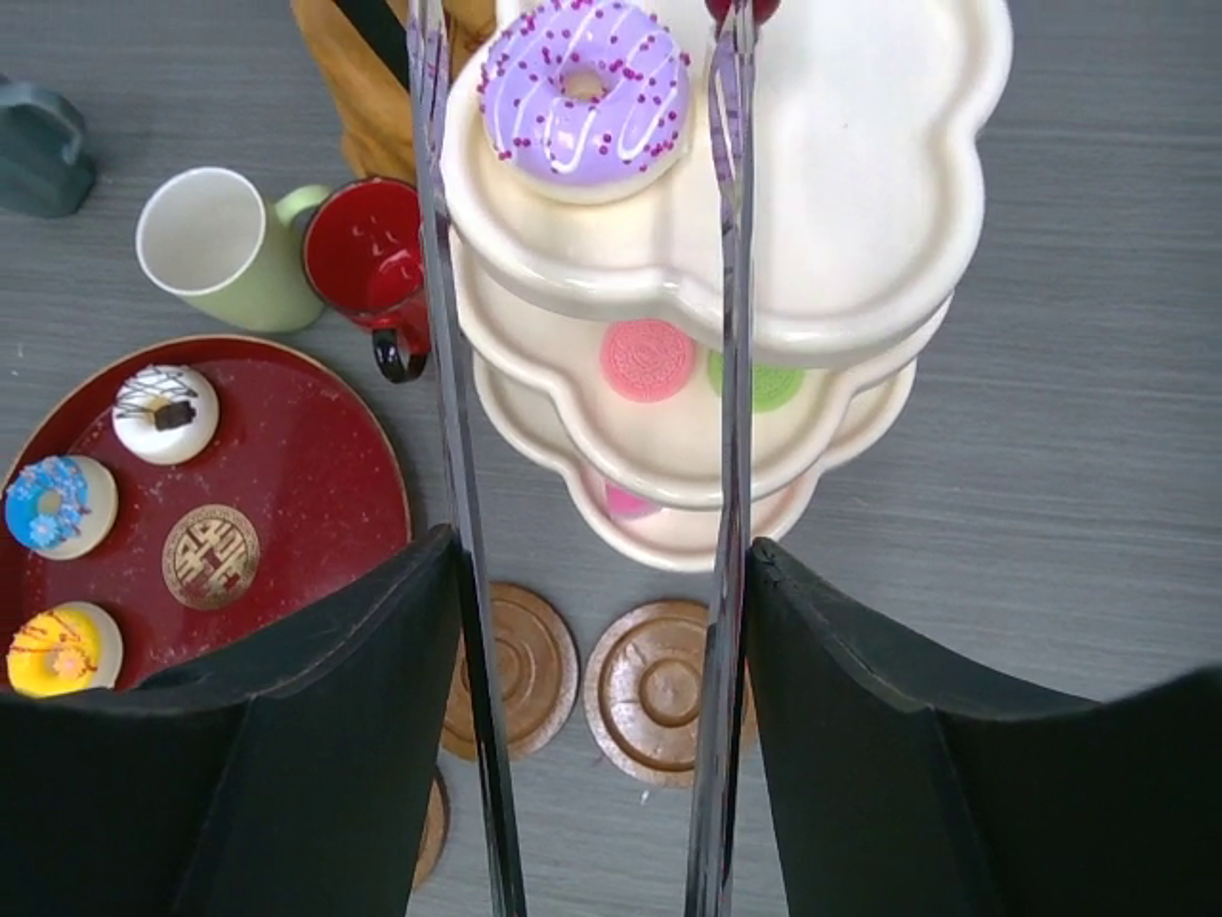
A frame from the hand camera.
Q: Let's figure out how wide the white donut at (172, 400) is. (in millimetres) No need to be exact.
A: I'd say 68mm.
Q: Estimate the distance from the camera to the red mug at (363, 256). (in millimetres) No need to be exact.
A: Its depth is about 497mm.
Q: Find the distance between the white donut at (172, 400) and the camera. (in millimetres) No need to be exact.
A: 494mm.
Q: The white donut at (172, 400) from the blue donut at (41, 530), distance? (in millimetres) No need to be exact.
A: Best guess: 117mm.
